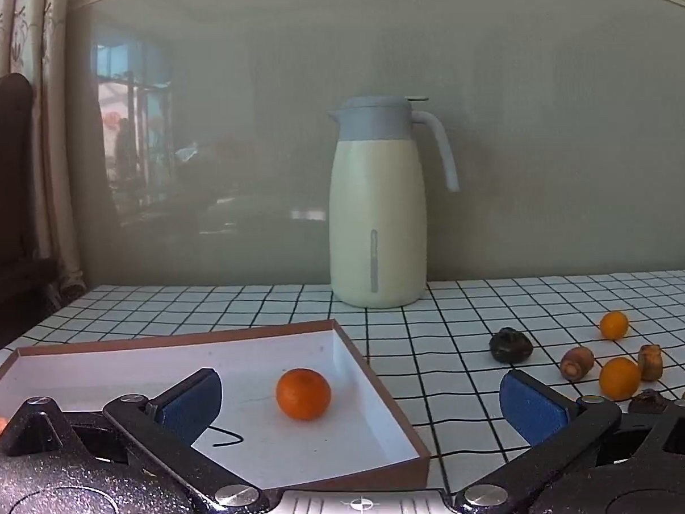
[request] Rebuilding this photo as paper cutout layers, should the cream thermos jug be placed behind the small orange located at (304, 392)?
[reply] Yes.
[request] If tape were laid horizontally from the left edge of the picture, which would it reach using less tape, the dark fruit located at (509, 345) or the small orange located at (304, 392)?
[reply] The small orange.
[request] With columns numbered from the right edge, is the column shift that would bring the dark fruit located at (509, 345) to the centre positive or negative?
[reply] Positive.
[request] Scanning the photo from top to bottom, do you reach the cream thermos jug after the dark fruit located at (509, 345)?
[reply] No.
